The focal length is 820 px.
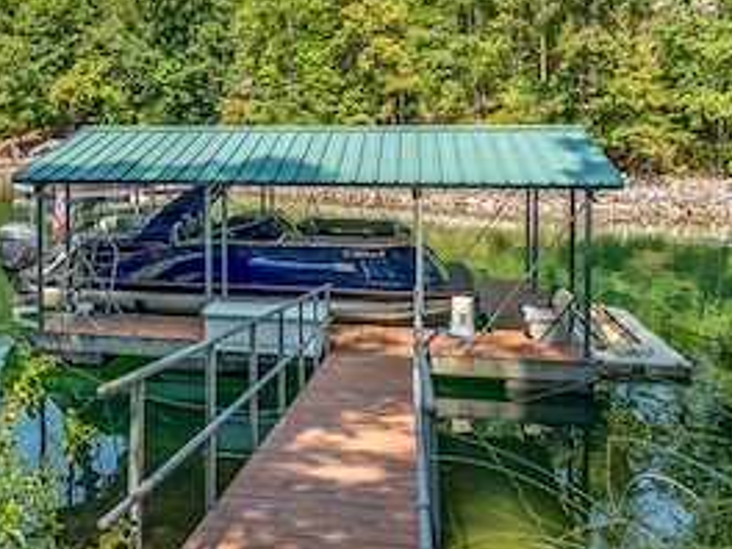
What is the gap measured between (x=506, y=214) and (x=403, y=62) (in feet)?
26.5

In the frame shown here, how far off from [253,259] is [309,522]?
20.9ft

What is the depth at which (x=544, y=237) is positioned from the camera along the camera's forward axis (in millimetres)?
24261

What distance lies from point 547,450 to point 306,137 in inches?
199

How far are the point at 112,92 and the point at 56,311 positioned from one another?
35383mm

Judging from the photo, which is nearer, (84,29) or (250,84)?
(250,84)

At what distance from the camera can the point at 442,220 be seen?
89.1ft

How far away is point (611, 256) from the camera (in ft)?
68.7

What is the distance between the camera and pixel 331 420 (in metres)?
7.34

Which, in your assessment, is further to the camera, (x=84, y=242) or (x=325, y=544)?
(x=84, y=242)

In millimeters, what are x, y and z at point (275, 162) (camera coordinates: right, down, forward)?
(-1197, -1481, 10522)

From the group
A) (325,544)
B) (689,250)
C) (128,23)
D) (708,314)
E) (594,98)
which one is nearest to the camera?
(325,544)

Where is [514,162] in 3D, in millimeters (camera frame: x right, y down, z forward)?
(1780, -1430, 10389)

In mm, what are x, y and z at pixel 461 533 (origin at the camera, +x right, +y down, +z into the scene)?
(732, 2090, 7276)

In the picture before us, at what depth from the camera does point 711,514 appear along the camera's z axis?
1881 mm

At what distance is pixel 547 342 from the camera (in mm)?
10538

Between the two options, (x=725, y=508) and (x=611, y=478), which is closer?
(x=725, y=508)

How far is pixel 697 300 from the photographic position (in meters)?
16.2

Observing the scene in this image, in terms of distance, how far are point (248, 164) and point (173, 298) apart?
91.5 inches

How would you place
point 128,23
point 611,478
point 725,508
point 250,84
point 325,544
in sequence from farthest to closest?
1. point 128,23
2. point 250,84
3. point 611,478
4. point 325,544
5. point 725,508

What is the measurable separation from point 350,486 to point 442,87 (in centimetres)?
2819

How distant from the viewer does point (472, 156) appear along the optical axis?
35.0 feet

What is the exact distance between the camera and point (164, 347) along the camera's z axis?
33.3ft
